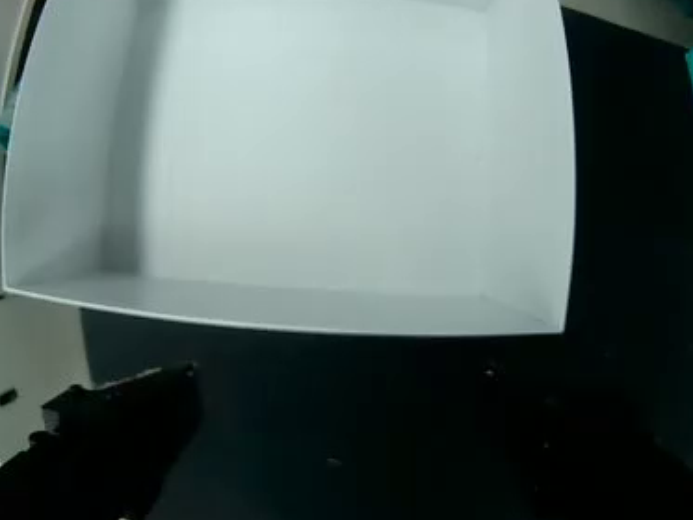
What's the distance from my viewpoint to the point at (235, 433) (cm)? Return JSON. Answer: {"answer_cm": 35.5}
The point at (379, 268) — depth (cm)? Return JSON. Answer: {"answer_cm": 34.6}
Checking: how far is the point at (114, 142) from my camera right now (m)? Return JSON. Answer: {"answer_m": 0.326}
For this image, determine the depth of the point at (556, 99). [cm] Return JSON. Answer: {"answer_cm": 21.5}
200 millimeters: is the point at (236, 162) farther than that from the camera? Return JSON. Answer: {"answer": true}
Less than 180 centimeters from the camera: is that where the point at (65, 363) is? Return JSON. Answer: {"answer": true}
